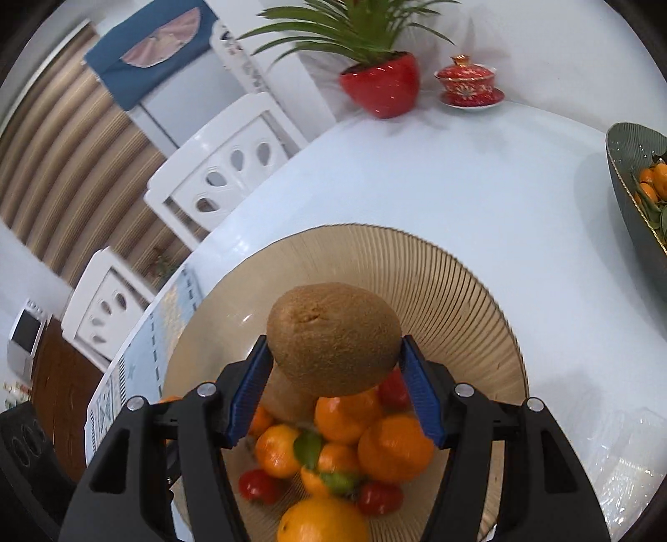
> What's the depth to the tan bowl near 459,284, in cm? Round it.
Approximately 13 cm.
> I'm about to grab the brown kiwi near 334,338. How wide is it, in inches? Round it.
Approximately 2 in.
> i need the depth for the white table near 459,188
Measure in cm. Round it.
Approximately 25 cm.
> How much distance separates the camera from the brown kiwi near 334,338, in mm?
Approximately 90 mm.
